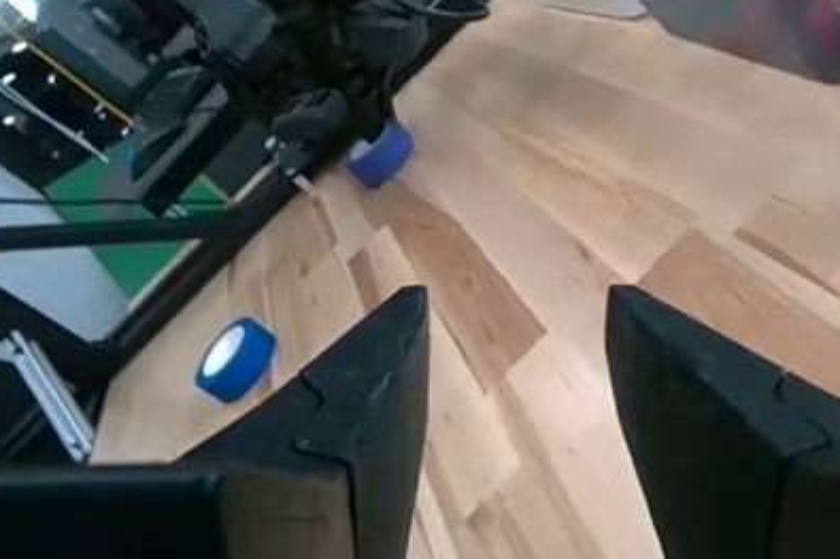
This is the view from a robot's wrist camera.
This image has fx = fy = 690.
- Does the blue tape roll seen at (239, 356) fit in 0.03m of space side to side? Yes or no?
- no
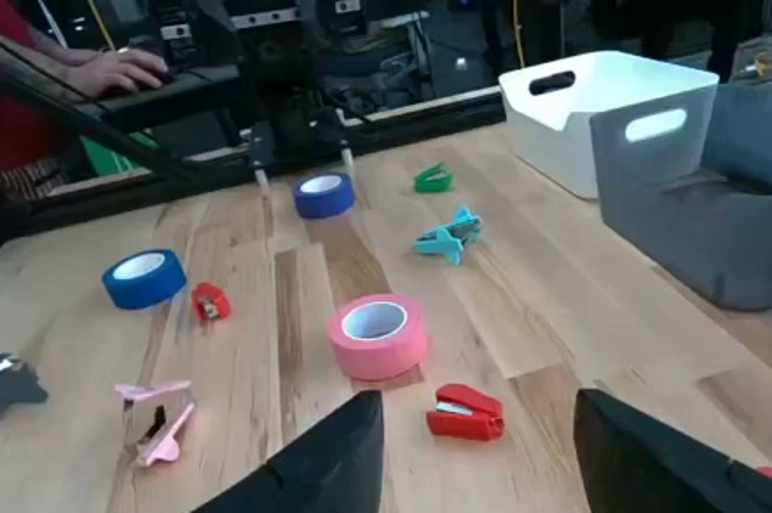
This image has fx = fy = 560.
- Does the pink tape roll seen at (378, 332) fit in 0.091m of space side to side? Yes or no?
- yes
